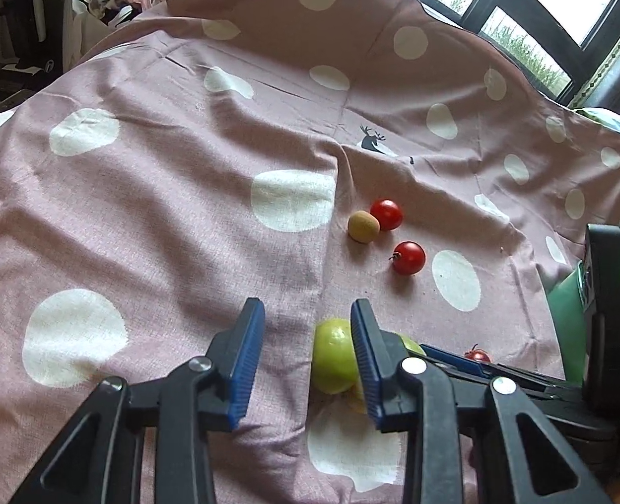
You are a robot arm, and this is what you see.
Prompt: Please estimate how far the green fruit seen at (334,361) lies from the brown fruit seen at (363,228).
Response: around 12.1 cm

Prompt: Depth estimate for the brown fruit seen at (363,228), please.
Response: around 24.2 cm

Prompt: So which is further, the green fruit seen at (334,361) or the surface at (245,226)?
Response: the surface at (245,226)

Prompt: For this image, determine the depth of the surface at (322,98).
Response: around 37.0 cm

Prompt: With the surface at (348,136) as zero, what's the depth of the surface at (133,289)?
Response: around -18.3 cm

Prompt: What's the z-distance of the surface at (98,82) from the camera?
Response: around 22.5 cm

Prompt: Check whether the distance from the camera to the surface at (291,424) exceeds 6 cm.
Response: yes

